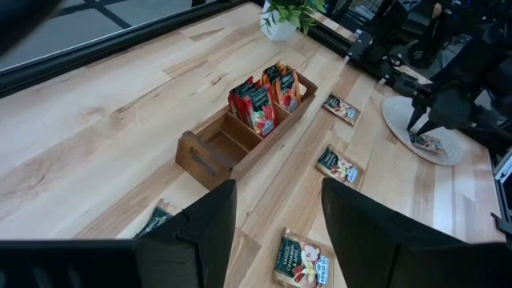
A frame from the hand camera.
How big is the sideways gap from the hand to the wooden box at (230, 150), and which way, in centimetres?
left: 5.0 cm
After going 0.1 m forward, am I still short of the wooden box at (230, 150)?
yes
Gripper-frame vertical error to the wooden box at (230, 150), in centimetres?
down: 7.5 cm
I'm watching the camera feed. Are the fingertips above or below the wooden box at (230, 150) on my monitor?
below
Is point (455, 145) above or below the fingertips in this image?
above
